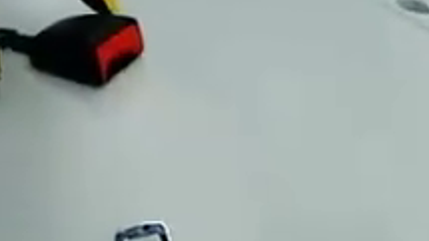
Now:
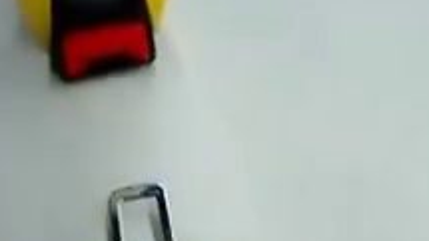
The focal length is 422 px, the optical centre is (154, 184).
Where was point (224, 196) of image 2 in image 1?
[195, 174]
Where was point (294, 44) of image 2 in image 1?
[237, 59]
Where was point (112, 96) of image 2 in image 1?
[91, 114]
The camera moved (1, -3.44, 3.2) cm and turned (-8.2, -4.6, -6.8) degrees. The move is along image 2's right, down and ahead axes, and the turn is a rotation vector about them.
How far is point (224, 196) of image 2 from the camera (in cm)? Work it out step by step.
Same point in image 1: (195, 174)
Lens distortion: small
Without the rotation = (195, 174) rotated by (8.2, 4.6, 6.8) degrees = (235, 120)
Parallax in y = 120 − 196 = -76 px
Pixels from centre = 120 − 184 = -64 px
Depth = (focal length × move down − pixels from centre × move ahead) ÷ parallax = (422 × (-3.44) − (-64) × 3.2) ÷ (-76) = (-1451.68 − (-204.8)) ÷ (-76) = -1246.88 ÷ (-76) = 16.4 cm
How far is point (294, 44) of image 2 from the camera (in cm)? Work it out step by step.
Same point in image 1: (237, 59)
Lens distortion: too large to triangulate
Depth by eye ≈ 22.0 cm
